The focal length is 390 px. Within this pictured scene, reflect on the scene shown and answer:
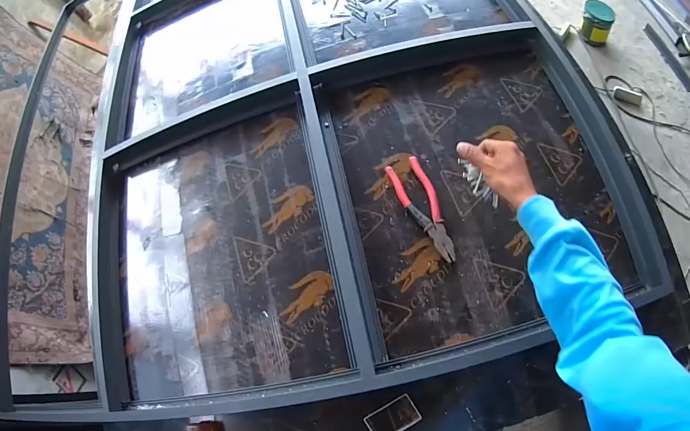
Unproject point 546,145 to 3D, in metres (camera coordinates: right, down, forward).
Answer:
(0.372, -0.138, 0.635)

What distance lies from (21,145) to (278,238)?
3.642 feet

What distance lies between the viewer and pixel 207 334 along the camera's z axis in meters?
0.65

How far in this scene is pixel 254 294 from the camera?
0.65m

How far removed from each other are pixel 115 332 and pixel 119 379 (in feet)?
0.33

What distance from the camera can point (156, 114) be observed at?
2022 millimetres

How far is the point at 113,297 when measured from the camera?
69.0 centimetres

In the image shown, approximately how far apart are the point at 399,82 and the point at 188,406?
75.2 cm

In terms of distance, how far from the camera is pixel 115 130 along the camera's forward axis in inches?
33.70

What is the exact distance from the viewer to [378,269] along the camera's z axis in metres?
0.63

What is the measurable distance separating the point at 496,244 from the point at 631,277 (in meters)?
0.26

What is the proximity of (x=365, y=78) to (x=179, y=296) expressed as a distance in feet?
1.88

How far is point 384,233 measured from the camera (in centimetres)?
64.6

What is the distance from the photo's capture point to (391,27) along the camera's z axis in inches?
31.80

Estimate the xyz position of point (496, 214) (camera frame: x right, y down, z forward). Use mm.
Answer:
(257, -5, 620)

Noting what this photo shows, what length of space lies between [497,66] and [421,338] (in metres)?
0.56

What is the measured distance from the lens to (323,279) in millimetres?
638

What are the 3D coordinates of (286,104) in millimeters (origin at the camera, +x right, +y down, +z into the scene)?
(-122, -237, 790)
